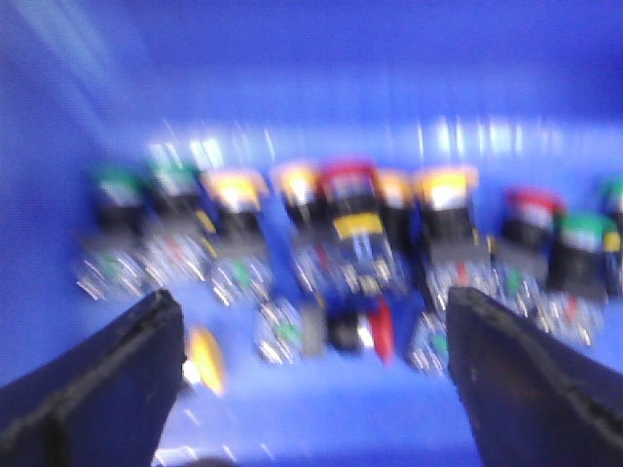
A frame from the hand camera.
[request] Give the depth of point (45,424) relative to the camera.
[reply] About 0.060 m.
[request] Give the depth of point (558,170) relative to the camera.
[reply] About 0.307 m.
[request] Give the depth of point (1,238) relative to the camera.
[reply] About 0.209 m.
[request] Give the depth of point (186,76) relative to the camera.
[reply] About 0.306 m.
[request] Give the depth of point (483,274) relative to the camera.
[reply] About 0.259 m.
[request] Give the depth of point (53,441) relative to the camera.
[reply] About 0.061 m.
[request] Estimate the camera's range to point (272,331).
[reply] About 0.270 m.
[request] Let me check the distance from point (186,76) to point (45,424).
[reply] About 0.275 m.
